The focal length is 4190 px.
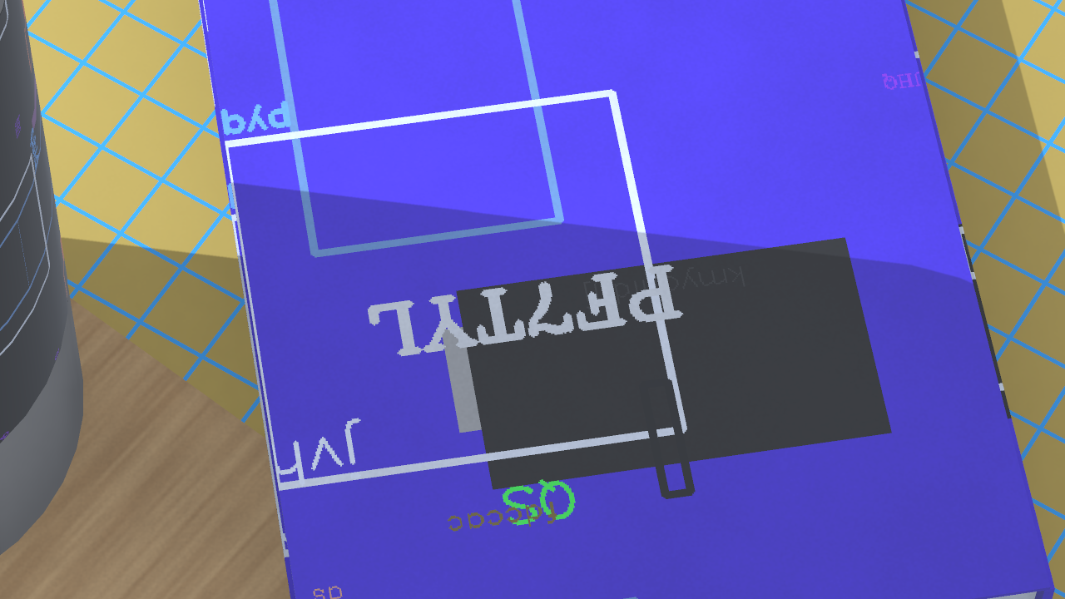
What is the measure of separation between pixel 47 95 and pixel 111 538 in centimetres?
10.4

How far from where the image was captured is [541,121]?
828 mm

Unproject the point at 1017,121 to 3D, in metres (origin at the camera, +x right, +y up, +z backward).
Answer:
(0.100, 0.037, -0.865)

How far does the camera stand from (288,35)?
0.84 meters

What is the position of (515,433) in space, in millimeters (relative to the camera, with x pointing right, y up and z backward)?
(-3, -25, -793)

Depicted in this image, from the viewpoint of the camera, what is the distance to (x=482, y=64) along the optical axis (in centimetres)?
83.5

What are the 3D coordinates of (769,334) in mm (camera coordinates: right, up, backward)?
(45, -7, -805)

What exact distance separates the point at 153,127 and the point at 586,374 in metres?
0.12

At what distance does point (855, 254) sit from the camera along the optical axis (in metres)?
0.81

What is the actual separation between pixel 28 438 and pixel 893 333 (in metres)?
0.17

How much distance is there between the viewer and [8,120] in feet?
2.33

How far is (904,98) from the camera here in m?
0.83

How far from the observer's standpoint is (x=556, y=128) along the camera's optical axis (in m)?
0.83

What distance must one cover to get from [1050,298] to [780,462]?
8.4cm

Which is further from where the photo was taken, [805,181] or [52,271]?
[805,181]

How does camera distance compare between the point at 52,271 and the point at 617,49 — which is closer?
the point at 52,271

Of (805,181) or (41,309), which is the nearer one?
(41,309)

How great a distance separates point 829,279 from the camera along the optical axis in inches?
31.93

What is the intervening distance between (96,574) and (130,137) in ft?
0.33

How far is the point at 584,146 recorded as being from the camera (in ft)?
2.71

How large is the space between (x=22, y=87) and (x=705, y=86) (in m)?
0.17
